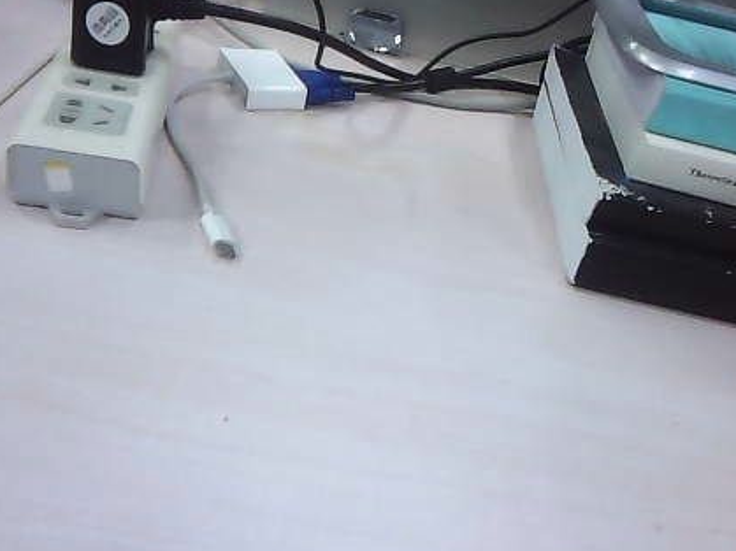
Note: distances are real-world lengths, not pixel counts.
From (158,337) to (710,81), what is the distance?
290 mm

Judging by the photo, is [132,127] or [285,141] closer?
[132,127]

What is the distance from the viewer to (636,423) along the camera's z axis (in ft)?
1.09

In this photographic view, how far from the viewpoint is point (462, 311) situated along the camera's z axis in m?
0.36

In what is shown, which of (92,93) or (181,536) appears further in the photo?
(92,93)

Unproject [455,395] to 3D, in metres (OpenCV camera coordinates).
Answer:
(0.035, 0.048, 0.321)

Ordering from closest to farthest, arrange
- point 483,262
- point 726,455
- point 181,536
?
point 181,536
point 726,455
point 483,262

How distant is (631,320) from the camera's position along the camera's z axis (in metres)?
0.39

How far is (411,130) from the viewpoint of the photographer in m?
0.51

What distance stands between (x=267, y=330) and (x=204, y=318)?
2.6 centimetres

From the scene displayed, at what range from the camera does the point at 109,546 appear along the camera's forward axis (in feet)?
0.78

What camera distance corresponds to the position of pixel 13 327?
299 mm

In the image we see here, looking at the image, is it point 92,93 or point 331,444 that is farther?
point 92,93

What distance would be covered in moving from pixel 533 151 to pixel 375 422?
27.7 cm

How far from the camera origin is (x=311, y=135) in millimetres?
468

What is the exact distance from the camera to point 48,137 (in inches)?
13.37

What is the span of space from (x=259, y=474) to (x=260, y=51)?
32.5 centimetres

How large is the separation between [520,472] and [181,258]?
17.0 cm

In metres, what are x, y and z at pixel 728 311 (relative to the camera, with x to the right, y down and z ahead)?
(0.182, 0.018, 0.405)

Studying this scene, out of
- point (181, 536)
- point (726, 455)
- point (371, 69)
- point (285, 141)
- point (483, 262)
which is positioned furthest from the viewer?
point (371, 69)

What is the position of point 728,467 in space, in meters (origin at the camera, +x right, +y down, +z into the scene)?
(0.144, 0.077, 0.322)

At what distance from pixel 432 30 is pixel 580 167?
0.747ft

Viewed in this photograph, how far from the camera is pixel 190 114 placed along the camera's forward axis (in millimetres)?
456
